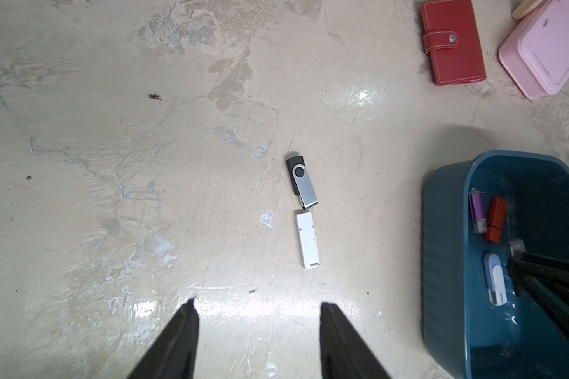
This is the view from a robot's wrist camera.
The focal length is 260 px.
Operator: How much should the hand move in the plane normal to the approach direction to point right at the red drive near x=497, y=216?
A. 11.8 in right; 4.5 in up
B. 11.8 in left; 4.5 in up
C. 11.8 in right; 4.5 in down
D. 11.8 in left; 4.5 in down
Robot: C. 11.8 in right; 4.5 in down
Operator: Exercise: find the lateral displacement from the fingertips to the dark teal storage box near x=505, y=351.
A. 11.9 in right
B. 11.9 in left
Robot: A. 11.9 in right
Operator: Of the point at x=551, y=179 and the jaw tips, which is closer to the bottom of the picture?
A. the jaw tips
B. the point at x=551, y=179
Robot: A. the jaw tips
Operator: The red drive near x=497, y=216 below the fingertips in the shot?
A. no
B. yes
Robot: A. no
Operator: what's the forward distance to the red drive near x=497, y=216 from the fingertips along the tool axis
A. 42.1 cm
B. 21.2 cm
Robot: B. 21.2 cm
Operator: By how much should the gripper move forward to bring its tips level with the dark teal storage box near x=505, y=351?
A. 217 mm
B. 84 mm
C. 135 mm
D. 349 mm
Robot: C. 135 mm
